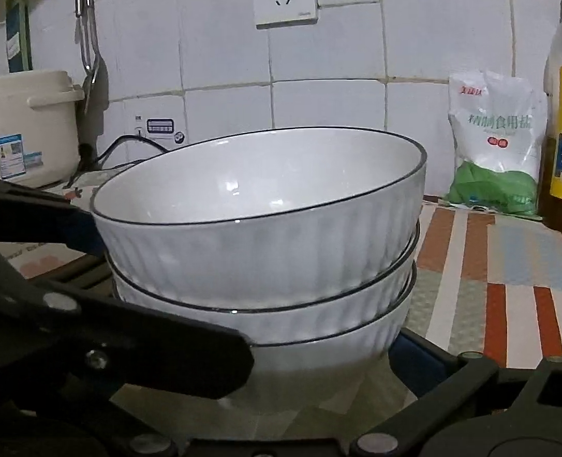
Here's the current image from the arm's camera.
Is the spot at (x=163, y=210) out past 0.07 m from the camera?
yes
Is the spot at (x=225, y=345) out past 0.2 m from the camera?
no
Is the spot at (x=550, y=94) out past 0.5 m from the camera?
no
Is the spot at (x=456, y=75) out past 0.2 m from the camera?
yes
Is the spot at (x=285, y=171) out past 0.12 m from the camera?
yes
